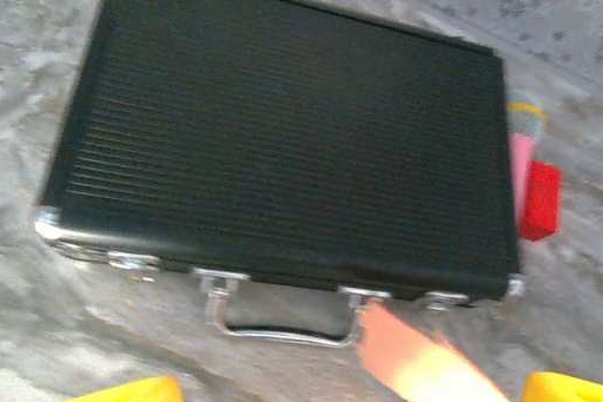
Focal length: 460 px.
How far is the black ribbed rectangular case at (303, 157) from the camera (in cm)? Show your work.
Actual size ≈ 28.8 cm
Opposite edges: (72, 96), (514, 214)
Apparent size = sqrt((514 - 72)^2 + (214 - 96)^2) = 457 px
Distance from the camera = focal length * actual size / apparent size = 460 * 28.8 / 457 = 29.0 cm
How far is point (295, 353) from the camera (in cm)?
31.4
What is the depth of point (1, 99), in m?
0.32
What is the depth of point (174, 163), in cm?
26.7
